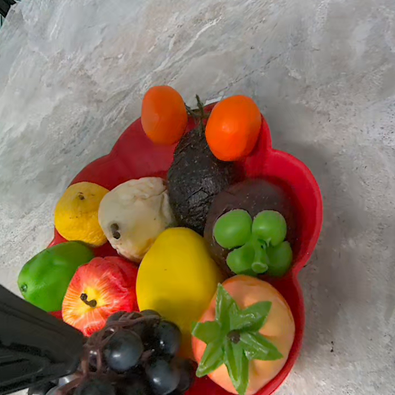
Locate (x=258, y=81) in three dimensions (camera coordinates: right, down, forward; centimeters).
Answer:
(6.0, -10.5, 37.3)

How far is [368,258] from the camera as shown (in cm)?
25.1

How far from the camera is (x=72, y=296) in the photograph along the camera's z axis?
0.274 m

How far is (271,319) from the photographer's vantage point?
7.63 inches

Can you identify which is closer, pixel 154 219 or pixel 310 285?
pixel 310 285

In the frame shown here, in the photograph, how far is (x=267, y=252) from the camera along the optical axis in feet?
0.752

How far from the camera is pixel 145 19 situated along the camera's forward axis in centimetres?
52.1

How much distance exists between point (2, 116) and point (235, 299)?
0.558 metres

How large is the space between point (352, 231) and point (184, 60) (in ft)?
0.911

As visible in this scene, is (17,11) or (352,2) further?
(17,11)

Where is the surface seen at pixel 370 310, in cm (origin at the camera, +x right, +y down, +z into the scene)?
(11.2, 6.9, 23.7)

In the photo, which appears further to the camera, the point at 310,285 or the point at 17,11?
the point at 17,11

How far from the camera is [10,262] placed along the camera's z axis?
0.447 metres

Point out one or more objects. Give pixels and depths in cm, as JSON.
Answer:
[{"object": "red scalloped fruit bowl", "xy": [304, 179], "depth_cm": 24.8}, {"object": "orange-red leafy fruit", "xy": [244, 334], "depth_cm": 18.8}]

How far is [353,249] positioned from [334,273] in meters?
0.020

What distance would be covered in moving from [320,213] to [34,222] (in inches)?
14.02

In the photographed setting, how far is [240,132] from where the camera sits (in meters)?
0.268

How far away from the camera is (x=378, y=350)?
0.225 m
